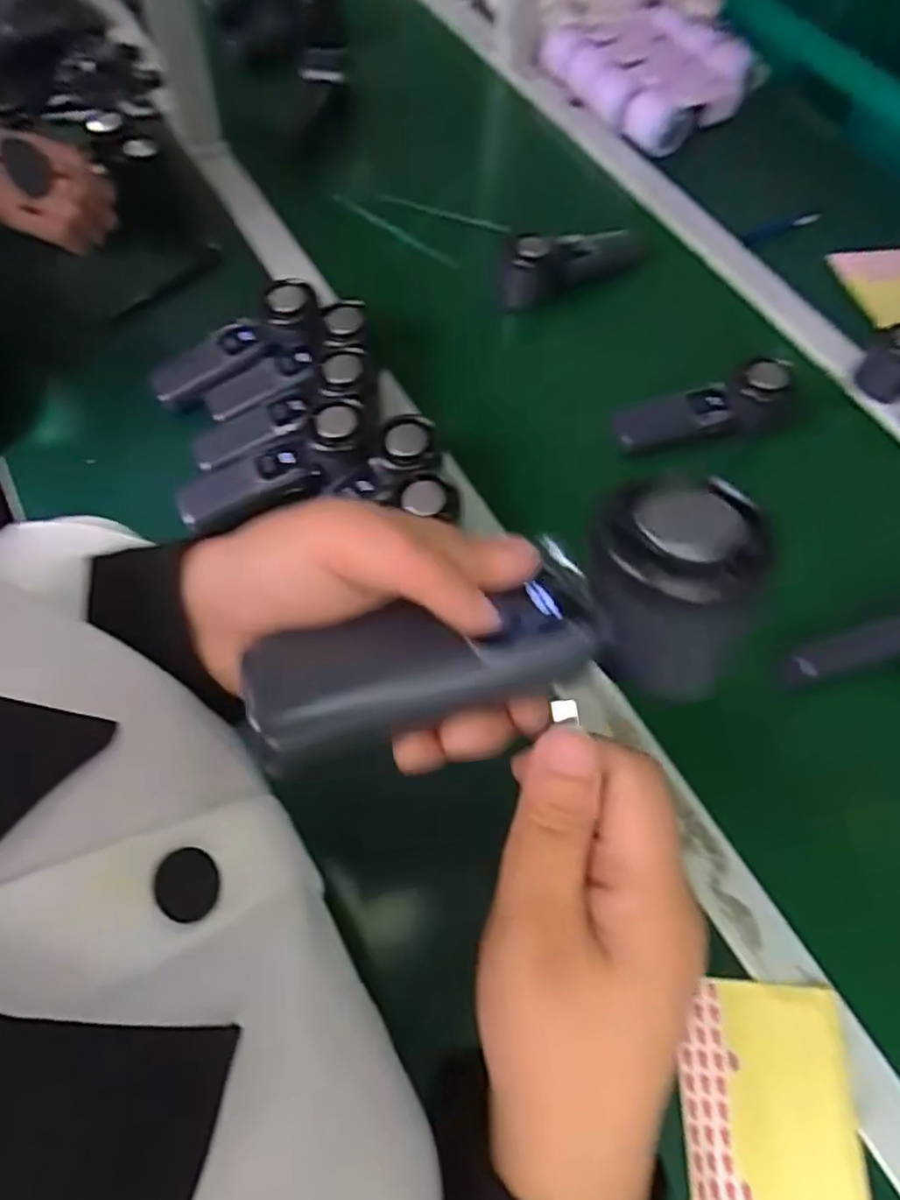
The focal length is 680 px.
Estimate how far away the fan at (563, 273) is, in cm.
72.0
